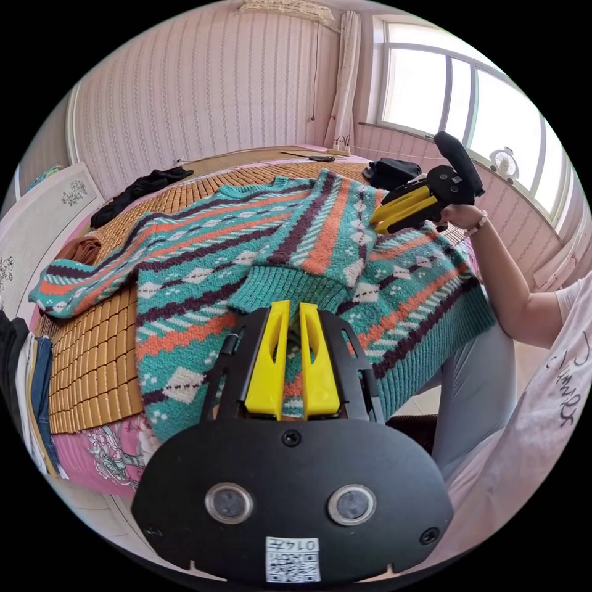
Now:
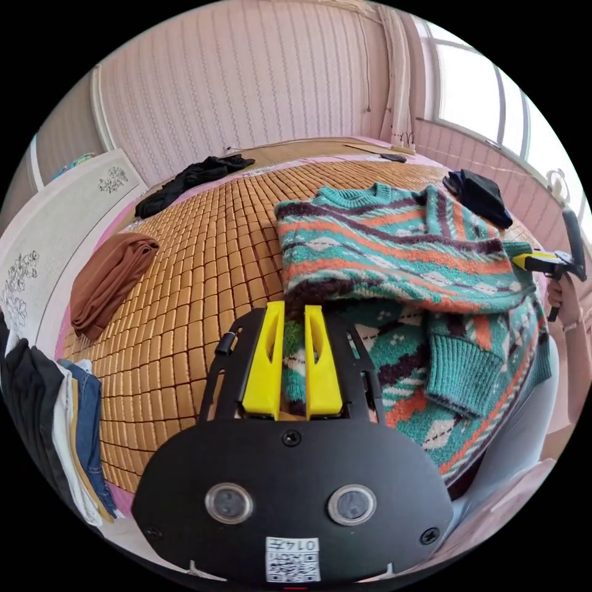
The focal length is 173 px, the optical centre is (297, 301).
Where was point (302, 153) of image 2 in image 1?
[236, 162]
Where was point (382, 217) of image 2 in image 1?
[264, 200]
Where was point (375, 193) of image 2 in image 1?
[272, 185]
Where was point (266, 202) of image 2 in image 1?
[182, 204]
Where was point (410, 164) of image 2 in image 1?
[336, 163]
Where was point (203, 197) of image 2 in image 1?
[142, 206]
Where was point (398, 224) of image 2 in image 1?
[277, 203]
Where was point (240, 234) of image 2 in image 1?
hidden
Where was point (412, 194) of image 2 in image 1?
[310, 181]
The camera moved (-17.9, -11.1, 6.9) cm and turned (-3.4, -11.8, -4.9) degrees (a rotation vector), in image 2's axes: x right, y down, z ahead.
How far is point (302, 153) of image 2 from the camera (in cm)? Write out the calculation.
In image 1: (236, 162)
Lens distortion: too large to triangulate
Estimated depth ~ 87.2 cm
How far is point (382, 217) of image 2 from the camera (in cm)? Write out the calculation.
In image 1: (264, 200)
Lens distortion: too large to triangulate
Estimated depth ~ 35.3 cm
